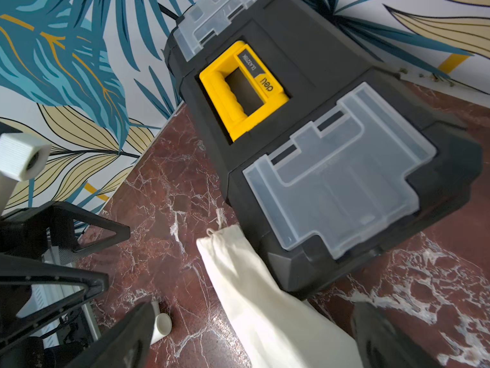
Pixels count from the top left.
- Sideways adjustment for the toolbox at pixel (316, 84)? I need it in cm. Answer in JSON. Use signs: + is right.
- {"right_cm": 6}
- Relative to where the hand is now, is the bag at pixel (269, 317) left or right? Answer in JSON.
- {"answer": "right"}
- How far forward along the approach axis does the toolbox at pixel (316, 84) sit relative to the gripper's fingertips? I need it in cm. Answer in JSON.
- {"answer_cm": 16}
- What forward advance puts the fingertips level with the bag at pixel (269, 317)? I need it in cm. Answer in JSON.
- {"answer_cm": 4}
